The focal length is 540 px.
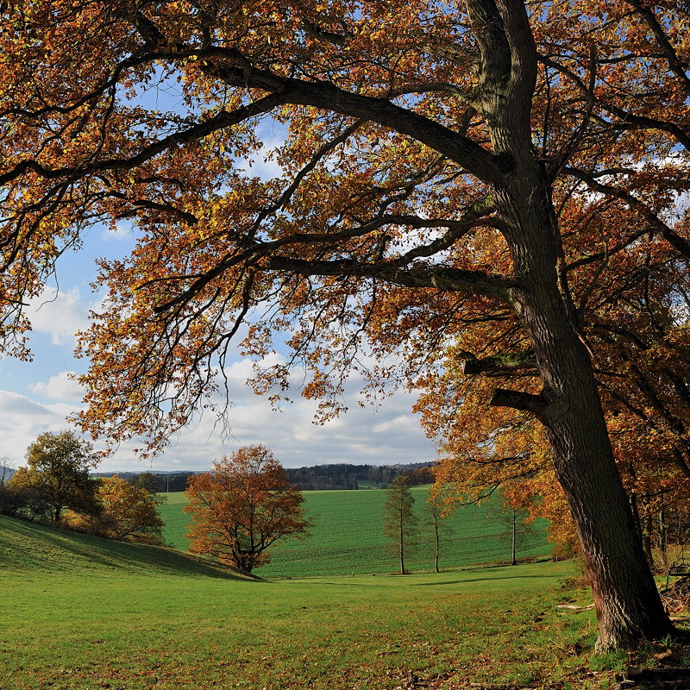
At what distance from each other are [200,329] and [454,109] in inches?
273

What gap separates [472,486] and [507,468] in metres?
1.54

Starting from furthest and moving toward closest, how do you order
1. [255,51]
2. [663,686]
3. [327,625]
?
[327,625] > [255,51] > [663,686]

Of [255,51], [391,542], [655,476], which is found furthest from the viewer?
[391,542]

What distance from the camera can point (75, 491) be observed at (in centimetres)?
4878

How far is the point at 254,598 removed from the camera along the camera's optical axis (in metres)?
26.2

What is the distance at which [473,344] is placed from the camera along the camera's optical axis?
14273mm

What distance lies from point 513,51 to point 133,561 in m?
40.2

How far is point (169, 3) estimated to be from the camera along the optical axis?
8.05m

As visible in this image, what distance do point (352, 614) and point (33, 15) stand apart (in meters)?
19.1

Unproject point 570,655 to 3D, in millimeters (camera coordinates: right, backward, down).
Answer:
(3188, -7676, 4395)

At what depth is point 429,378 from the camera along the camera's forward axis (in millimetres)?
14367

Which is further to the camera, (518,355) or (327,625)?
(327,625)

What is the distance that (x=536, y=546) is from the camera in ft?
208

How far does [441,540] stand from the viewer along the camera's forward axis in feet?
209

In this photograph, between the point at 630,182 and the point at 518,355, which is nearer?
the point at 518,355

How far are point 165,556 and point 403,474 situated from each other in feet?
81.4

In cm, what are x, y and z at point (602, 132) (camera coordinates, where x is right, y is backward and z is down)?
(465, -981, -384)

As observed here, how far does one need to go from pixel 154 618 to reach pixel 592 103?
1984 cm

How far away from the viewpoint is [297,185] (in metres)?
9.12

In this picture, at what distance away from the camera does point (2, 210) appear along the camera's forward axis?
29.1 feet

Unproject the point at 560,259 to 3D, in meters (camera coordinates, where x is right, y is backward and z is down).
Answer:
(3.32, -8.38, -1.32)

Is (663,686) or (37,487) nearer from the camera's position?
(663,686)
